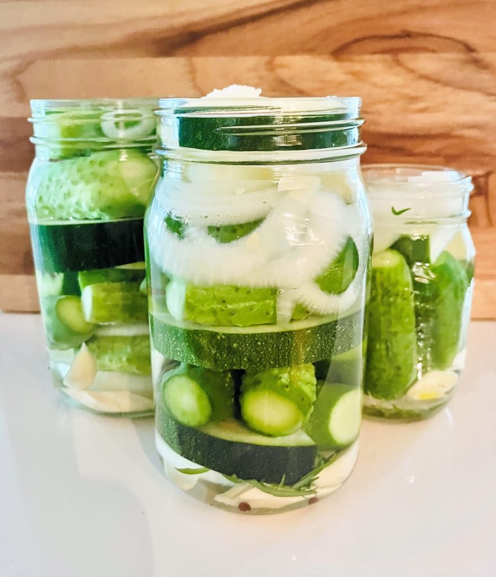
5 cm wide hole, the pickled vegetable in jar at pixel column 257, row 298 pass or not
No

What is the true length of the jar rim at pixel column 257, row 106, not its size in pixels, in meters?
0.083 m

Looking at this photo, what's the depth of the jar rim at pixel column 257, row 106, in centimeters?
33.2 cm

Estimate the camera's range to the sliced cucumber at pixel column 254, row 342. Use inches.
13.7 in

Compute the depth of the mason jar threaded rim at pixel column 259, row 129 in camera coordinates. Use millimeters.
331 mm

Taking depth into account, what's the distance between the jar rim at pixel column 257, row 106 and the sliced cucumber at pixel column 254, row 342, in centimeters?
9.7 cm

